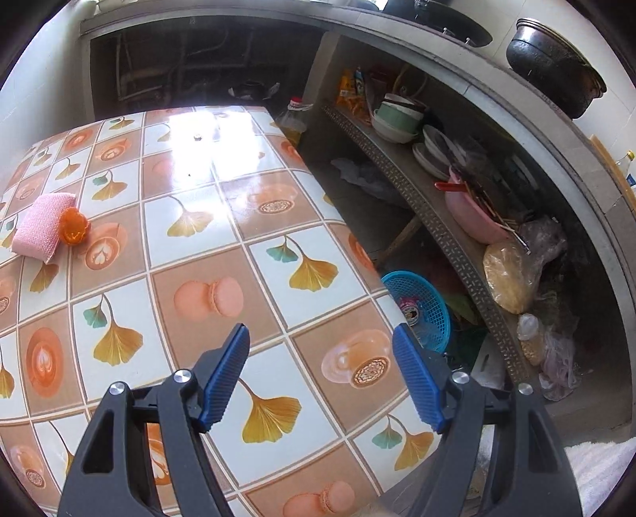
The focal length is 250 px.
The low shelf at 437,223 sits deeper in the scene than the tiled tablecloth at 199,259, by 14 inches.
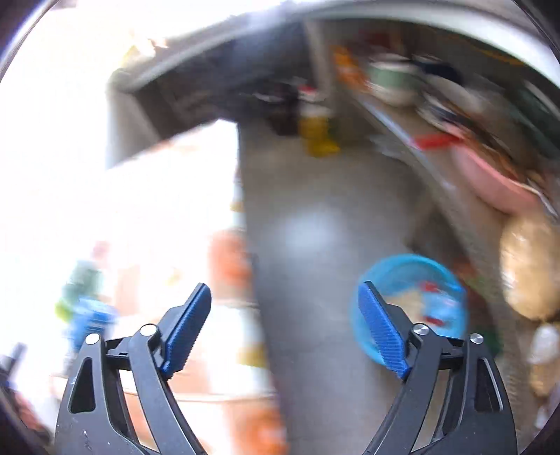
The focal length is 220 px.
The spot at 293,151 sits deeper in the scene than the spot at 365,308, by 38 inches.
